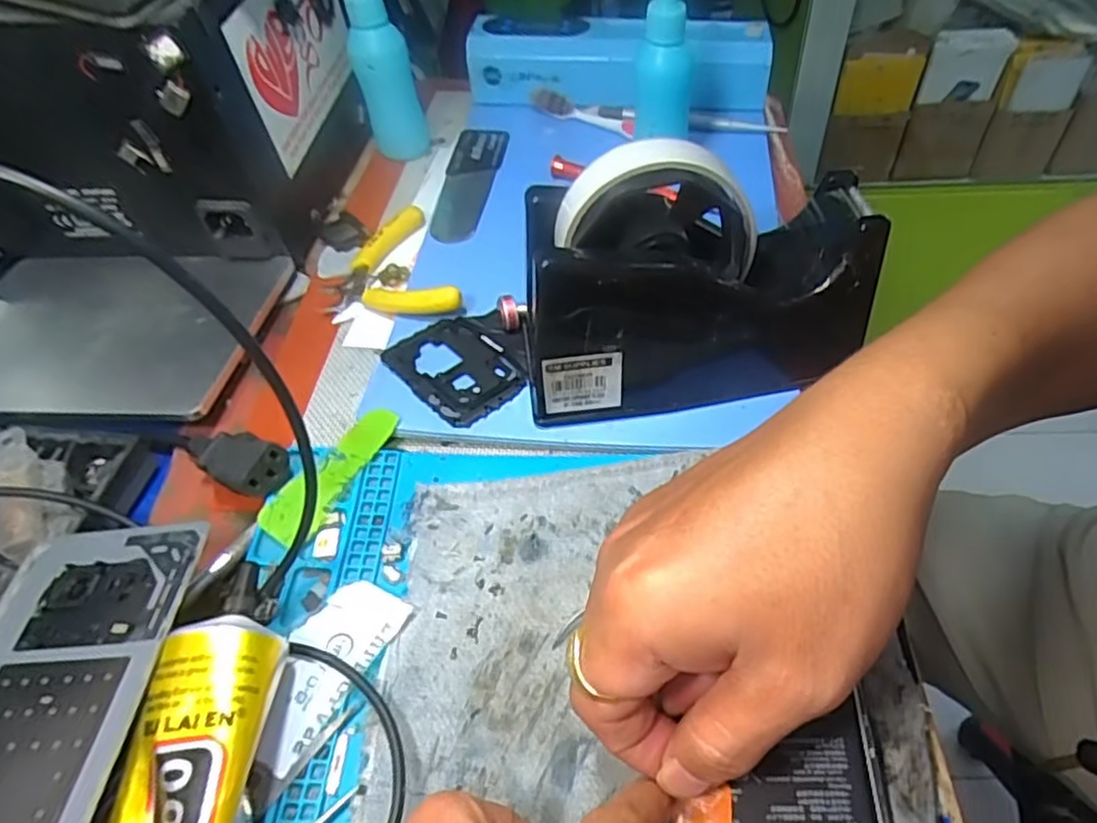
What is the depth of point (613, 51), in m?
0.451
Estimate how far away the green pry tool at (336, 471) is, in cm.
29.2
